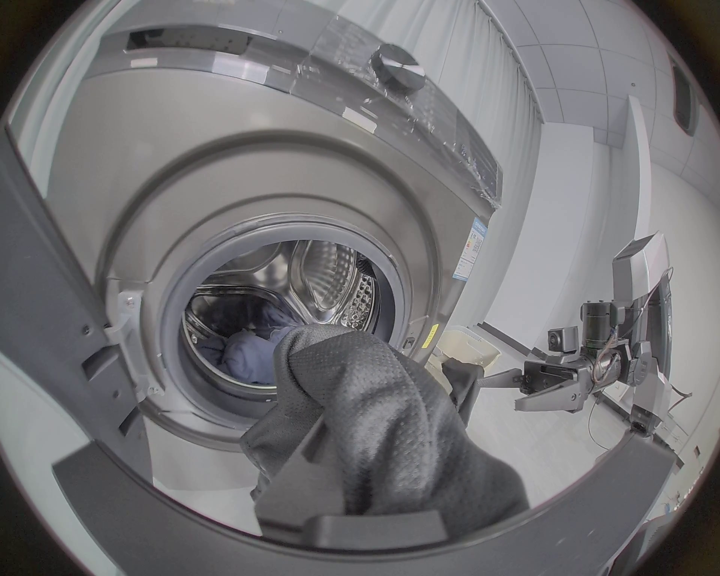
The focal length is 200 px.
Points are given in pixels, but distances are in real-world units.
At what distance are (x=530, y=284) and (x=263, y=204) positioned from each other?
2.584 metres

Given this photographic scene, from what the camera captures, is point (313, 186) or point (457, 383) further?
point (457, 383)

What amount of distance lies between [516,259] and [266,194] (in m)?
2.596

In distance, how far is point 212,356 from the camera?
1.136ft

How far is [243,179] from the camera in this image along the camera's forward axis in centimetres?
12.9

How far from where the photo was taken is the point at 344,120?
5.31 inches

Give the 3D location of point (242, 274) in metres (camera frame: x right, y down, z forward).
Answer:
(-0.274, -0.029, 0.413)

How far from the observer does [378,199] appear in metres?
0.195

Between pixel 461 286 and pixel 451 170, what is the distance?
0.700ft

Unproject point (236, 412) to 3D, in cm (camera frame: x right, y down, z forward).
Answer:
(-17.7, 18.2, 22.1)

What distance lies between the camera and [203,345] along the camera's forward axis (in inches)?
13.84

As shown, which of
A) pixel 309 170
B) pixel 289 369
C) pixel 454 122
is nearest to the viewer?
pixel 289 369

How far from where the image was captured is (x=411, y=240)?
0.241m

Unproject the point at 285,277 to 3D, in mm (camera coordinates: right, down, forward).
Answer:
(-183, -22, 464)

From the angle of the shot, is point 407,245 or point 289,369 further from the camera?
point 407,245

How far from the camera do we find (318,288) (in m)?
0.533

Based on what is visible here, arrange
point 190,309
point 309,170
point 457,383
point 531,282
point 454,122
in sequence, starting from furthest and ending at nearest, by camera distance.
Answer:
point 531,282 → point 457,383 → point 190,309 → point 454,122 → point 309,170

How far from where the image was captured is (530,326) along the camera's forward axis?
173.3 centimetres

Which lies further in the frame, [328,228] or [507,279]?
[507,279]

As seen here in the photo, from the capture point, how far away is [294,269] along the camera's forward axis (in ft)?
1.522

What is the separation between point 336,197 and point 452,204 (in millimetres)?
166

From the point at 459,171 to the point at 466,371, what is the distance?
541 millimetres

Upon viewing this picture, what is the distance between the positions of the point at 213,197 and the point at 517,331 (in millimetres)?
2664
